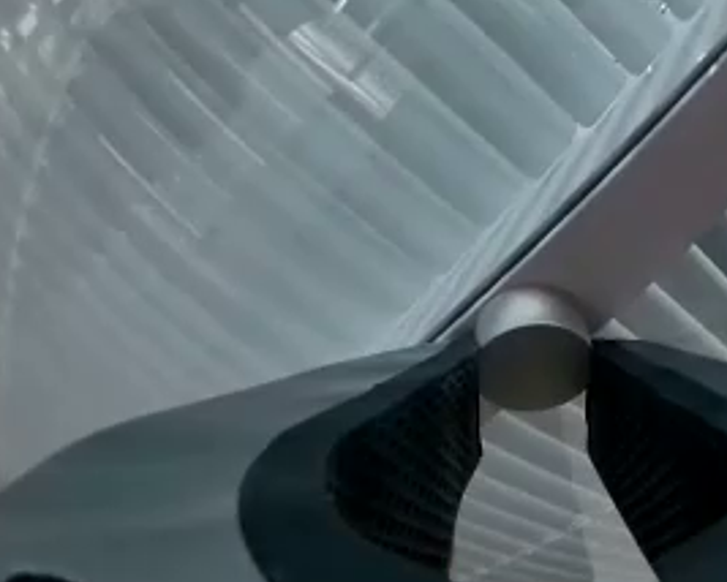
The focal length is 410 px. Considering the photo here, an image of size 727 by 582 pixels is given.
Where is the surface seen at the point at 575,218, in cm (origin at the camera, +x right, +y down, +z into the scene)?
(4.7, -1.4, 8.4)

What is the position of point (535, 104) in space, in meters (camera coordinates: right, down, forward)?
(0.045, -0.050, 0.098)

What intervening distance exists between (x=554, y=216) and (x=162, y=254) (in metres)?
0.136

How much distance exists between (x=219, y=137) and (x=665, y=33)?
0.460 feet

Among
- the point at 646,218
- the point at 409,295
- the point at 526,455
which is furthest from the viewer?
the point at 526,455

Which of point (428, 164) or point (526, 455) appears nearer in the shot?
point (428, 164)

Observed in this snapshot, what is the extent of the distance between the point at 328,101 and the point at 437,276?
0.064 metres

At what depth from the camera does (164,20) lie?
11.3cm

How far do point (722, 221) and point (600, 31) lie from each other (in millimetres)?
92

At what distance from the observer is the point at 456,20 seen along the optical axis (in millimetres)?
91

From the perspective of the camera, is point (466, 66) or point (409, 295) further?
point (409, 295)

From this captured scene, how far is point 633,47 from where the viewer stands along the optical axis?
0.082m

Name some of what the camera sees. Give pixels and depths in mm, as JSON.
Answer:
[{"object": "knob", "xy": [537, 349], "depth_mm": 97}]

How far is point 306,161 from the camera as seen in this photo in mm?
125

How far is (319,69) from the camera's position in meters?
0.109

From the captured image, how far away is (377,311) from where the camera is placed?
14.9cm

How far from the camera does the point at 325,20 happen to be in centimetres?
10.1

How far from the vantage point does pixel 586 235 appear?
0.087 meters
